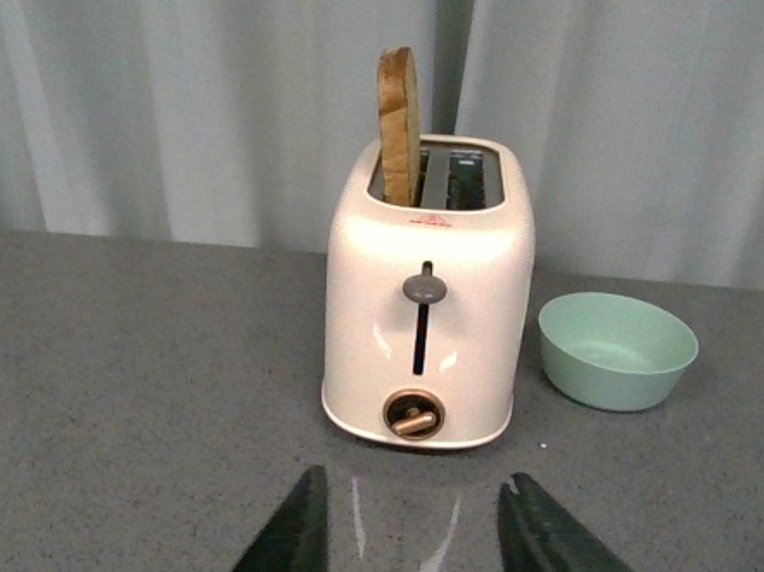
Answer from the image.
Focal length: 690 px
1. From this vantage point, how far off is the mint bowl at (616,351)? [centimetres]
about 59.3 centimetres
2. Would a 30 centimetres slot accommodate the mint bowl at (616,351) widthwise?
yes
